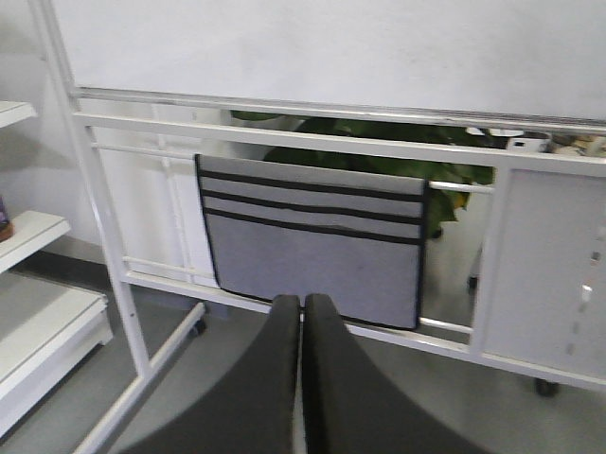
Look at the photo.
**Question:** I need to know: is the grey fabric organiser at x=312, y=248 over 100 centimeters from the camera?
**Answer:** No.

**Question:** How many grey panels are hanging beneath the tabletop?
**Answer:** There is one grey panel hanging there.

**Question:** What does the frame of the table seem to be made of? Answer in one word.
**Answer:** Metal

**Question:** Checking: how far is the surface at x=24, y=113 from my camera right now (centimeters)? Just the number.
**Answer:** 106.6

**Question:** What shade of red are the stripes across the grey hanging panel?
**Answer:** They're black, not red.

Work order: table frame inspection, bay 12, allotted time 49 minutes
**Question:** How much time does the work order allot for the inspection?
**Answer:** 49 minutes

